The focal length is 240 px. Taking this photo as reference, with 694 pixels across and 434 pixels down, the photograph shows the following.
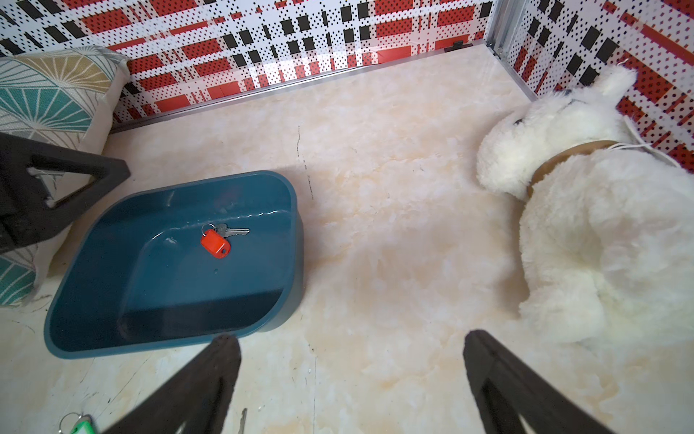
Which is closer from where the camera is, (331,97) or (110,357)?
(110,357)

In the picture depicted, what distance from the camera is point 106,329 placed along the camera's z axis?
275 millimetres

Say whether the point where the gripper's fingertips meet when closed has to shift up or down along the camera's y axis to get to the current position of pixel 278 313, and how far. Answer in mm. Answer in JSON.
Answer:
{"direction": "down", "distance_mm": 32}

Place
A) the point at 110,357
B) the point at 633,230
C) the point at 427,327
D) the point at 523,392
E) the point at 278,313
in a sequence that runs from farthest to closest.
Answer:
the point at 110,357, the point at 427,327, the point at 278,313, the point at 633,230, the point at 523,392

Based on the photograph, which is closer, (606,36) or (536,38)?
(606,36)

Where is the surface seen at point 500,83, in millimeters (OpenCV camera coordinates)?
(248, -198, 398)

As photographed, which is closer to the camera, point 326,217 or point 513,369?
point 513,369

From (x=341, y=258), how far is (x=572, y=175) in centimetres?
22.8

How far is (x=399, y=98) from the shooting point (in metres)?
0.41

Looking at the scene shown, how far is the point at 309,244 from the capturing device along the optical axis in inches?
12.02

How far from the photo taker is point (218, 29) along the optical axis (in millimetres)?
439

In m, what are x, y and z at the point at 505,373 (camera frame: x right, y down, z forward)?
(0.048, 0.046, 0.075)

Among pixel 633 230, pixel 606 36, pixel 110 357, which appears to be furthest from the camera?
pixel 606 36

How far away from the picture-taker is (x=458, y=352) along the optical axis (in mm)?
230

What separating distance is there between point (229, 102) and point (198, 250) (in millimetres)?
312

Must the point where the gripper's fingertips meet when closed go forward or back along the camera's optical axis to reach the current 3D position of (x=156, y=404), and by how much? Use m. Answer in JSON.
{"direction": "back", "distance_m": 0.031}

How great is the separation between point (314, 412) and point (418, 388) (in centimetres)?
9.7

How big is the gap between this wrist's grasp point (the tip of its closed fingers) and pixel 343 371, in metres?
0.17

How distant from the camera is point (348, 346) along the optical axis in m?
0.24

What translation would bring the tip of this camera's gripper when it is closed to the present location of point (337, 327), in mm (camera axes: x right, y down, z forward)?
(-13, 61, 160)

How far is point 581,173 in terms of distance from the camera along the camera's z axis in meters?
0.19

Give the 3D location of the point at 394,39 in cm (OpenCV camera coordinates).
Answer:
(8.9, -32.2, 48.4)

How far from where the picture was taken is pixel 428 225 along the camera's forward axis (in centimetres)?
29.6

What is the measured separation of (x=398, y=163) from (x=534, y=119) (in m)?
0.16

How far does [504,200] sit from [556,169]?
8.3 centimetres

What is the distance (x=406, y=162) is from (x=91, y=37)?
0.57 m

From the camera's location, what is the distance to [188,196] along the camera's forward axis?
309 mm
